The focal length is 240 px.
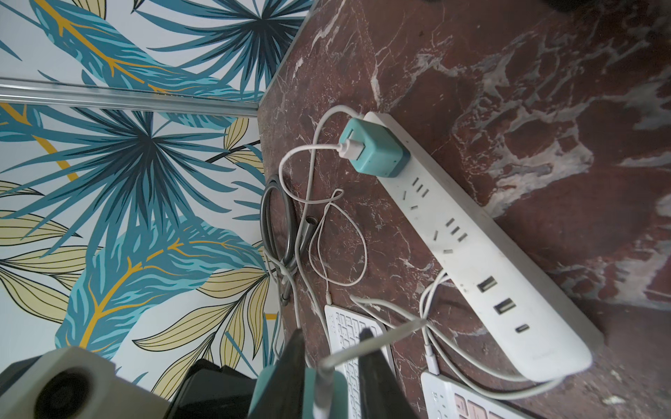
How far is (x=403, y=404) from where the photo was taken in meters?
0.06

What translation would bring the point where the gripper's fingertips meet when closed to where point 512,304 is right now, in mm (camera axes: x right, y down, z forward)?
(110, 5, 46)

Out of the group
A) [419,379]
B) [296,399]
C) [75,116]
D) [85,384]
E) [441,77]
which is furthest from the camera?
[75,116]

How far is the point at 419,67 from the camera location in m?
0.21

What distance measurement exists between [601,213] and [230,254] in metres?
0.70

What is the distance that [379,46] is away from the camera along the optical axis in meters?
0.25

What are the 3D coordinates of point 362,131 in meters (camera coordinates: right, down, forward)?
(0.026, -0.053, 0.179)

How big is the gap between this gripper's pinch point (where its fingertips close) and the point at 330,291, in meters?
0.31

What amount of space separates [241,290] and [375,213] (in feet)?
1.79

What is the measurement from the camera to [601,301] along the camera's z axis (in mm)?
130

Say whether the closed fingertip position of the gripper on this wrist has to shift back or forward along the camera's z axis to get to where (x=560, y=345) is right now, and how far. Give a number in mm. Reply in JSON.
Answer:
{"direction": "forward", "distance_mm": 29}

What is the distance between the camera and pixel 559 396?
150 mm

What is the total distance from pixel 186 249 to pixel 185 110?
34.0 centimetres

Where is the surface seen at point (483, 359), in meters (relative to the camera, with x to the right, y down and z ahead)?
(0.124, 0.115, 0.189)

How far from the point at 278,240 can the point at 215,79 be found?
393 millimetres

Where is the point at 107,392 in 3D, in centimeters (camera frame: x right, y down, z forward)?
(-12.0, 9.5, 12.8)

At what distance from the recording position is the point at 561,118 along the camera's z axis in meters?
0.14

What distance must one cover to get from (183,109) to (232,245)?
1.184 feet

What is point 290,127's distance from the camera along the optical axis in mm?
469

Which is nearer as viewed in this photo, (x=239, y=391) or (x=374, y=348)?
(x=374, y=348)

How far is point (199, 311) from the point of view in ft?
2.03

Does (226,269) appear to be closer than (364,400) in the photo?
No

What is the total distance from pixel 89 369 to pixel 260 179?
630mm

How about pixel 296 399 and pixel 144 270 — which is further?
pixel 144 270

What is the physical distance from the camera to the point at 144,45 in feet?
1.42

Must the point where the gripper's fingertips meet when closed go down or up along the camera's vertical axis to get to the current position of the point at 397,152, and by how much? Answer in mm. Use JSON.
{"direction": "up", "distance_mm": 90}

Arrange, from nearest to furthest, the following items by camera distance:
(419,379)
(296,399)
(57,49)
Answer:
(296,399) → (419,379) → (57,49)
